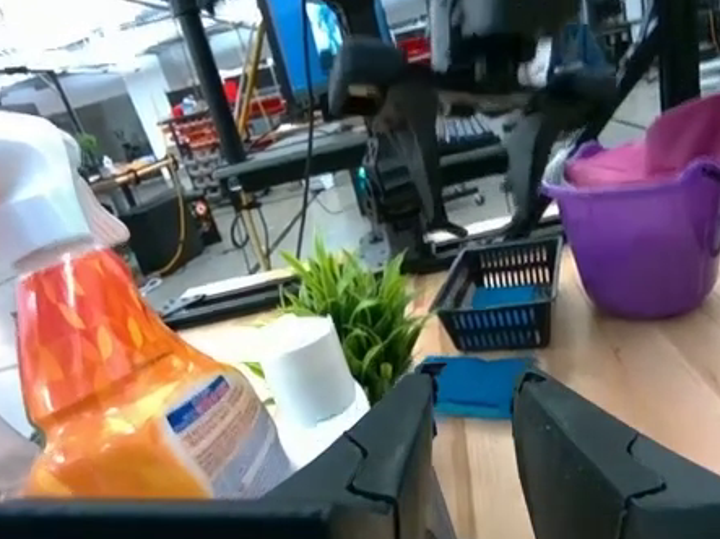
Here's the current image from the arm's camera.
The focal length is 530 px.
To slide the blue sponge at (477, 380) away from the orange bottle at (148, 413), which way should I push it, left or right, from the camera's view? Right.
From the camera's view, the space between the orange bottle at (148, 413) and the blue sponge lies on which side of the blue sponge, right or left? Left.
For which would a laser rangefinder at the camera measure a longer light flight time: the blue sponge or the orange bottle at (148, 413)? The blue sponge.
